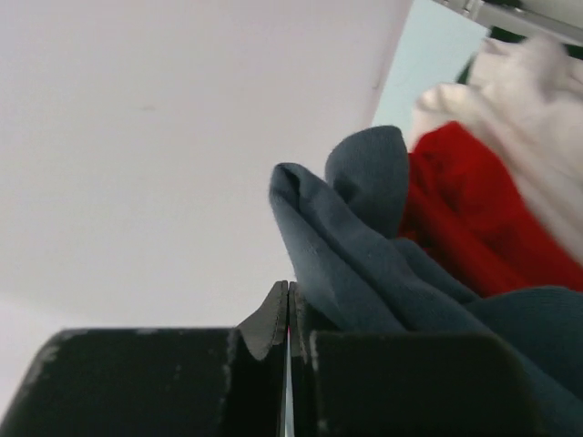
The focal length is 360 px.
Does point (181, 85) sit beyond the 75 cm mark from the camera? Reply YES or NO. NO
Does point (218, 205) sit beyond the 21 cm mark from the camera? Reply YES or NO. YES
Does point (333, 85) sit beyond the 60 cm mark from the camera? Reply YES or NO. NO
